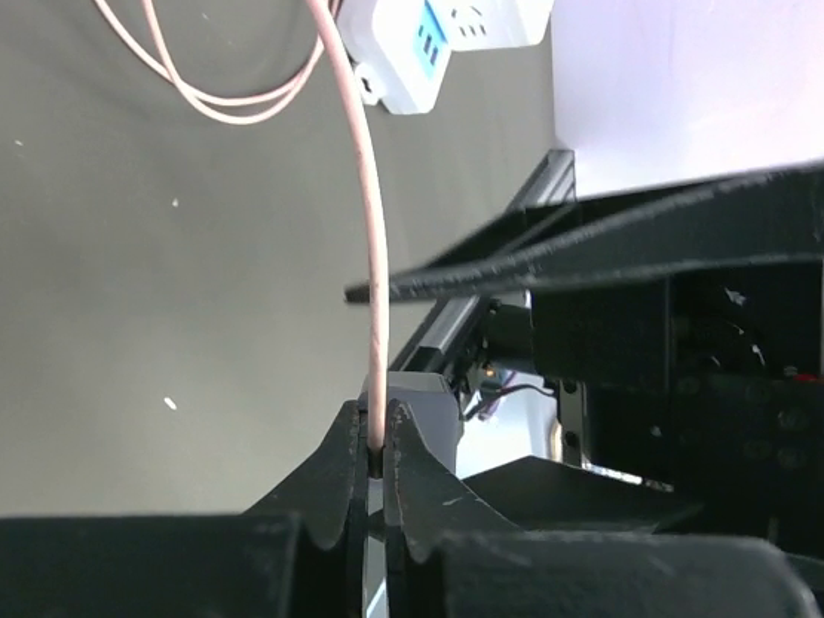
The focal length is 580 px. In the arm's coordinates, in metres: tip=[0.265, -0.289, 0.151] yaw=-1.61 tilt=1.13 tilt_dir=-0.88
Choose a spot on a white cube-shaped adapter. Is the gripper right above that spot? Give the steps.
White cube-shaped adapter: pixel (481, 15)
Where the gripper would land: (81, 348)
Offset right in the image: about 0.218 m
Offset up in the image: about 0.160 m
Image right, in the arm's axes = (cos(yaw), sin(yaw)) = (cos(-1.61), sin(-1.61)) = (-0.039, -0.999)
Image up, in the arm's axes = (-sin(yaw), cos(yaw)) = (0.999, -0.039)
Move = offset right * image right + offset up * image up = 0.218 * (-0.039, -0.999) + 0.160 * (0.999, -0.039) = (0.151, -0.224) m
Goal = tip + move = (0.265, -0.289) + (0.151, -0.224) = (0.416, -0.513) m
Length of the move = sqrt(0.151^2 + (-0.224)^2) = 0.270 m
Lined up (within 0.02 m)? 0.270 >= 0.02, so no
